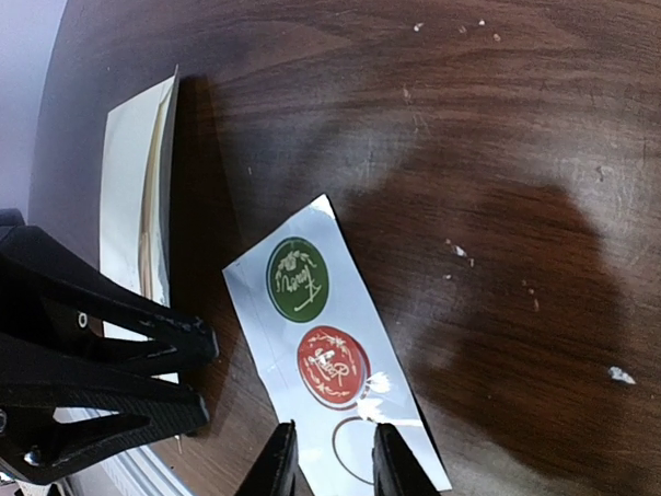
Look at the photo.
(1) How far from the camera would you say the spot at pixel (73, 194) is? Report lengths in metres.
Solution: The spot at pixel (73, 194) lies at roughly 0.306 m from the camera.
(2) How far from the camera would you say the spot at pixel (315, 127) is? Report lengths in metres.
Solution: The spot at pixel (315, 127) lies at roughly 0.133 m from the camera.
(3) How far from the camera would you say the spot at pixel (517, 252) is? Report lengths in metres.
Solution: The spot at pixel (517, 252) lies at roughly 0.095 m from the camera.
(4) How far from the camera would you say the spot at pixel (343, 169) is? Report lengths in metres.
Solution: The spot at pixel (343, 169) lies at roughly 0.127 m from the camera.
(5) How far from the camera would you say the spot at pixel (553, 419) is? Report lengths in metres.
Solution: The spot at pixel (553, 419) lies at roughly 0.088 m from the camera.
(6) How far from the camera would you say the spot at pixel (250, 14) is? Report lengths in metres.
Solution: The spot at pixel (250, 14) lies at roughly 0.153 m from the camera.
